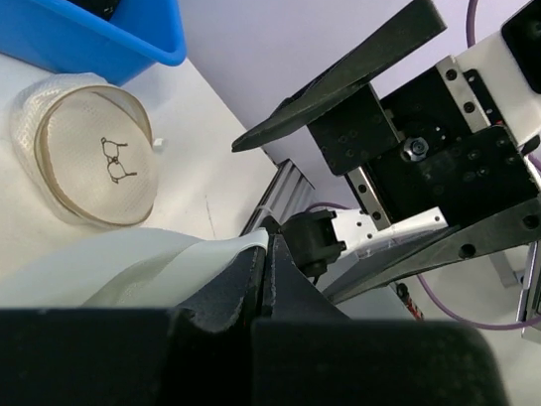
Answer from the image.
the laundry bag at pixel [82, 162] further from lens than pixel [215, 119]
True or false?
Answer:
false
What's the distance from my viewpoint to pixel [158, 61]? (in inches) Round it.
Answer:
I'd say 18 in.
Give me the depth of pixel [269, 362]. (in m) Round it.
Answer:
0.03 m or so.
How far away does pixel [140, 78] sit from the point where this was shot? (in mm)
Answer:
605 mm, roughly.
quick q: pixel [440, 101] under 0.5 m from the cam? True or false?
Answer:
true
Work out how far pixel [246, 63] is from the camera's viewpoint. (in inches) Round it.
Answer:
29 in.
